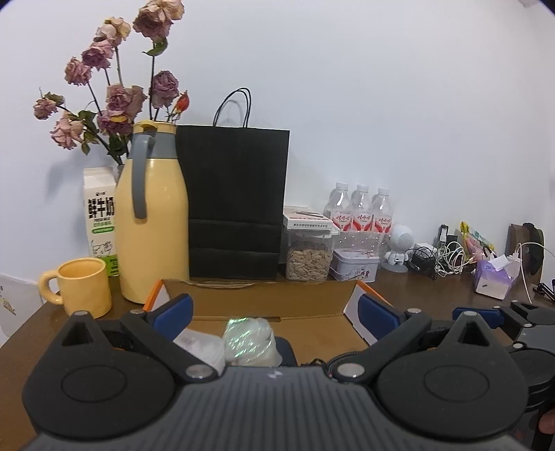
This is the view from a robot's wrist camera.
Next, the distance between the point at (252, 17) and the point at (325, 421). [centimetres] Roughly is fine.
78
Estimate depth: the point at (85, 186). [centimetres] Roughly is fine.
41
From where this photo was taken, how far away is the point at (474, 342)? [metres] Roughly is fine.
0.07
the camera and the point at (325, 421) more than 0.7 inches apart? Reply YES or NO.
YES
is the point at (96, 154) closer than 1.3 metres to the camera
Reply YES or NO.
YES
